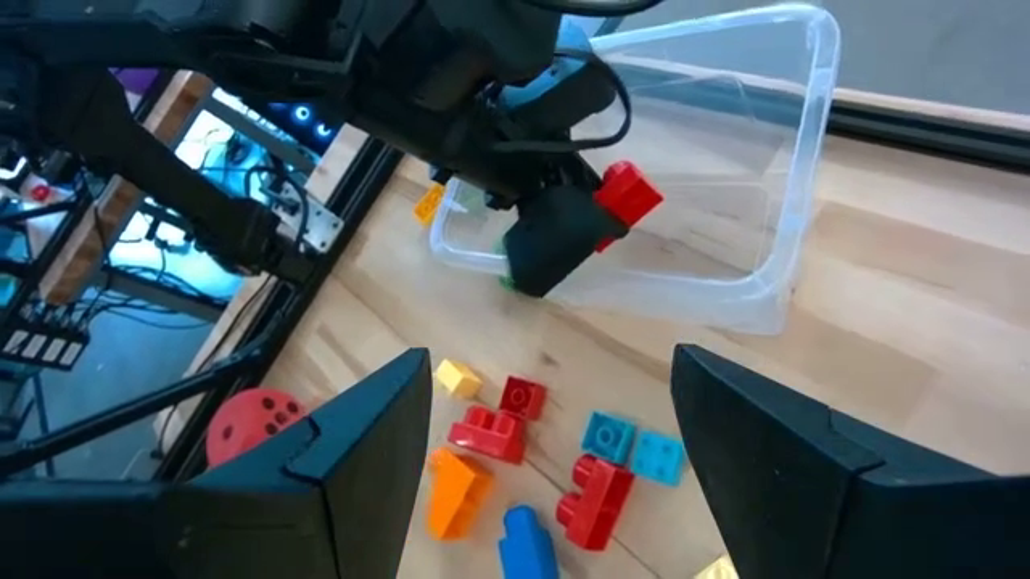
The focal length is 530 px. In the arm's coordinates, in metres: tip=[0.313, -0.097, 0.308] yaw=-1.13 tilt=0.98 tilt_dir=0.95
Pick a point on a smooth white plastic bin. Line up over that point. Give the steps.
Smooth white plastic bin: pixel (742, 214)
Going straight down, the gripper lands at: (808, 489)
Gap right in the image ≈ -0.003 m
Gap up in the image ≈ 0.212 m
Image right, in the arm's axes = (cos(yaw), sin(yaw)) = (cos(-1.13), sin(-1.13)) = (0.427, -0.904)
Image up, in the arm's axes = (-sin(yaw), cos(yaw)) = (0.904, 0.427)
Move = gap right * image right + gap up * image up = -0.003 * (0.427, -0.904) + 0.212 * (0.904, 0.427) = (0.190, 0.093) m
Target = tip + move = (0.313, -0.097) + (0.190, 0.093) = (0.503, -0.004) m
Length of the move = sqrt(0.190^2 + 0.093^2) = 0.212 m
Lined up to begin with (within 0.02 m)? 0.212 >= 0.02, so no
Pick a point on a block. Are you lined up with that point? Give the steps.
Block: pixel (609, 433)
Going straight down, the gripper lands at: (808, 489)
Gap right in the image ≈ -0.127 m
Gap up in the image ≈ 0.045 m
Image right, in the arm's axes = (cos(yaw), sin(yaw)) = (cos(-1.13), sin(-1.13)) = (0.427, -0.904)
Image up, in the arm's axes = (-sin(yaw), cos(yaw)) = (0.904, 0.427)
Move = gap right * image right + gap up * image up = -0.127 * (0.427, -0.904) + 0.045 * (0.904, 0.427) = (-0.014, 0.134) m
Target = tip + move = (0.313, -0.097) + (-0.014, 0.134) = (0.299, 0.037) m
Length of the move = sqrt((-0.014)^2 + 0.134^2) = 0.135 m
Lined up (within 0.02 m)? 0.135 >= 0.02, so no
